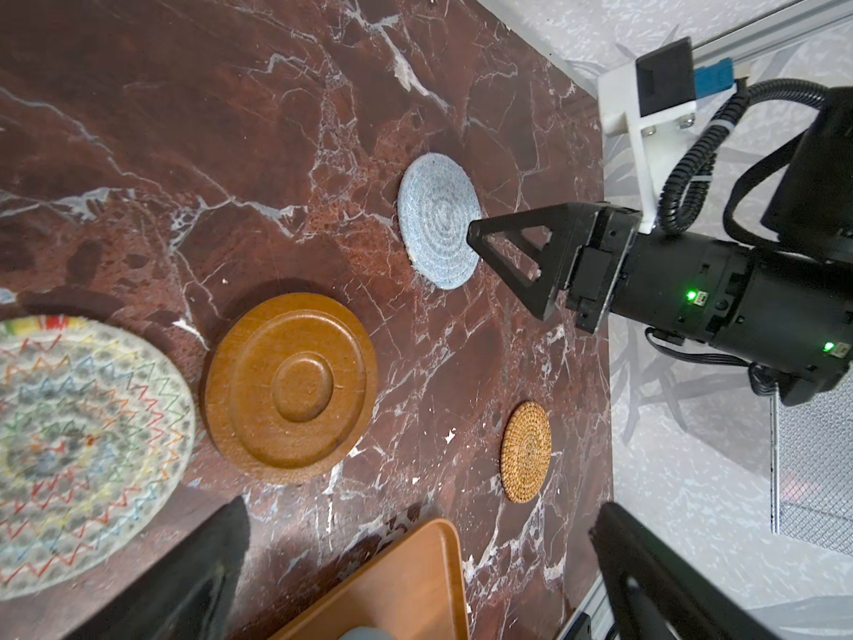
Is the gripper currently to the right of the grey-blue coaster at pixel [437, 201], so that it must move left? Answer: no
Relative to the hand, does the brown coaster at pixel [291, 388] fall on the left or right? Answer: left
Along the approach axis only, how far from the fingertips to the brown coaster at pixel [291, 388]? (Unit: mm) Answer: 121 millimeters
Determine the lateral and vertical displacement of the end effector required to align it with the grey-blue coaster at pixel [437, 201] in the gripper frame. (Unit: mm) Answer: 19 millimeters to the right; 33 millimeters up
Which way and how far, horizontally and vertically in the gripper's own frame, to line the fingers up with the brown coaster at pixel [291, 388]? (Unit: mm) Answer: 77 millimeters to the left; 48 millimeters down
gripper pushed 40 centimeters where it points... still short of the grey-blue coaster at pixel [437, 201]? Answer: no
